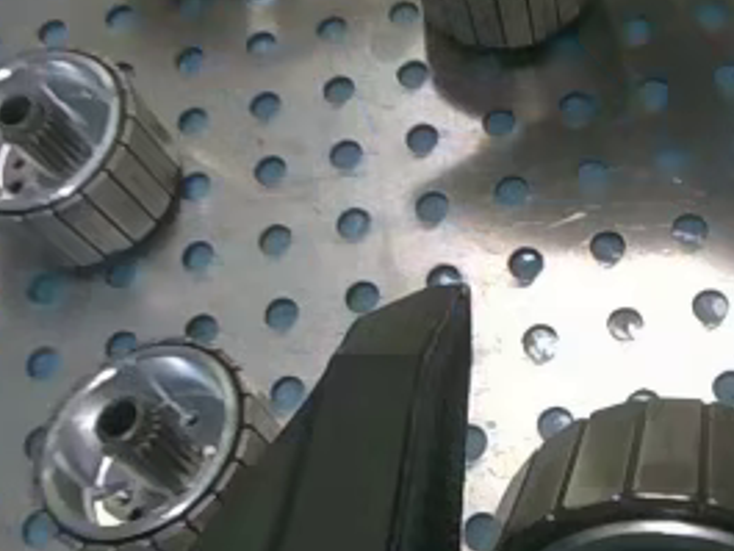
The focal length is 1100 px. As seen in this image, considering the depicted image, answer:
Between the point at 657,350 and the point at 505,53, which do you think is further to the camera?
the point at 505,53

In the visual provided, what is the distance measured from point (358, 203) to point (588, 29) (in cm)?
5.7

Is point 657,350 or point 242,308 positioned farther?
point 242,308

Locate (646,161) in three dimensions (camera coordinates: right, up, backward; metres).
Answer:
(0.052, 0.021, -0.196)

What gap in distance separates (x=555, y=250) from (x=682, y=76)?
0.04m

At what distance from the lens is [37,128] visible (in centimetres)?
19.7

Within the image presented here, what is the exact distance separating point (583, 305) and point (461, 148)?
1.57 inches

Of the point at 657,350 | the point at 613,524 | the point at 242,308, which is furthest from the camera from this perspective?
the point at 242,308

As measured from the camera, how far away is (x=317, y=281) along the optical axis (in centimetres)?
20.2

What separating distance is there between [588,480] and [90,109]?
0.467 feet

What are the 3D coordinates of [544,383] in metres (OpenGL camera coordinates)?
(0.030, -0.018, -0.184)

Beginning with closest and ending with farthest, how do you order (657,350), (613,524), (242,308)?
(613,524), (657,350), (242,308)

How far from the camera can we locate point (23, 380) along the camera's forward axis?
209mm

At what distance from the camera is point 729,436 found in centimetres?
8.8

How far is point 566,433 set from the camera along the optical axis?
98mm

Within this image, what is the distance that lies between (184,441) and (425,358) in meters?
0.09

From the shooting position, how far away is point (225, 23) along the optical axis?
0.758ft

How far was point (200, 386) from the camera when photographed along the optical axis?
177 millimetres

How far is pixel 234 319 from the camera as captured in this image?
0.666 ft

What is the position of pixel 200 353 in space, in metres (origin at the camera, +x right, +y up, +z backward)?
(-0.025, -0.012, -0.178)

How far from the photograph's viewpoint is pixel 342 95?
0.22 metres
